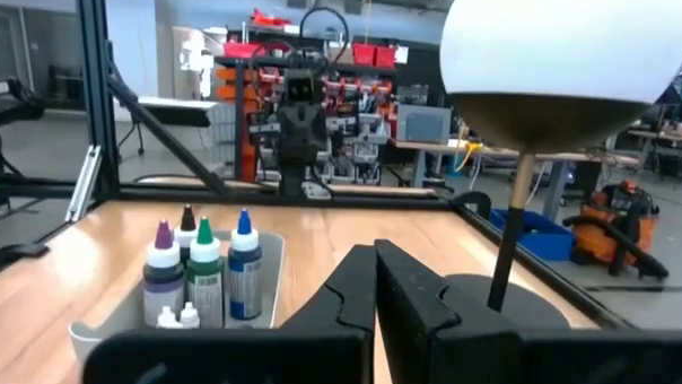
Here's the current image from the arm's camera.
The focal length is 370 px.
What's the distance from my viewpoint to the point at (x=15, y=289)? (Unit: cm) About 40.8 centimetres.
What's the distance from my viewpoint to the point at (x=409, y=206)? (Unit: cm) About 80.1 centimetres.
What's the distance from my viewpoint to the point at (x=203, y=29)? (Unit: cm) About 458.0 centimetres.
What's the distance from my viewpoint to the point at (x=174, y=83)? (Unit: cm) About 464.3 centimetres.
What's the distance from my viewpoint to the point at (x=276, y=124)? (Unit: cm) About 58.8 centimetres.
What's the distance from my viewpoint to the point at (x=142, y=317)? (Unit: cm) About 33.7 centimetres.
